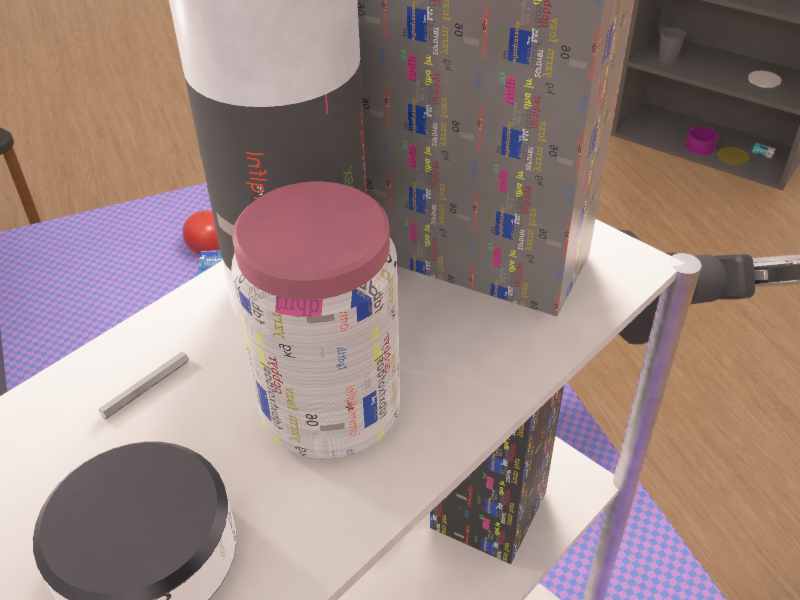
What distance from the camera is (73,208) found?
2663 mm

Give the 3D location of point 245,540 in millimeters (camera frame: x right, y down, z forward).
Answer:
(-73, 114, 417)

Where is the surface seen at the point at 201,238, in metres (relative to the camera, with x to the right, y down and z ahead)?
(-0.288, -0.089, 1.275)

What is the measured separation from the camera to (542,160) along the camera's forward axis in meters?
0.457

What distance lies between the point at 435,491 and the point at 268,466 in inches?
3.40

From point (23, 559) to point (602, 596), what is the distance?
0.581m

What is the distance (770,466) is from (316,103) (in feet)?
5.920

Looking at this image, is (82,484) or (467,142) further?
(467,142)

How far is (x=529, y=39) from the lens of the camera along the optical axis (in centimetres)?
41.7

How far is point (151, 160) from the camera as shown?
9.330 ft

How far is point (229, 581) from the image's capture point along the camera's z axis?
40.2cm

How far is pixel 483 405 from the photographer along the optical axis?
47.5 centimetres

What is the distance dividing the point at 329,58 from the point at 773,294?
218.9 cm

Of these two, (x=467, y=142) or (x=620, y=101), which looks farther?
(x=620, y=101)

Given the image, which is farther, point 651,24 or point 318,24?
point 651,24

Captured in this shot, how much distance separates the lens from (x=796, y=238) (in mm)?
2504

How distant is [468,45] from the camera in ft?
1.425

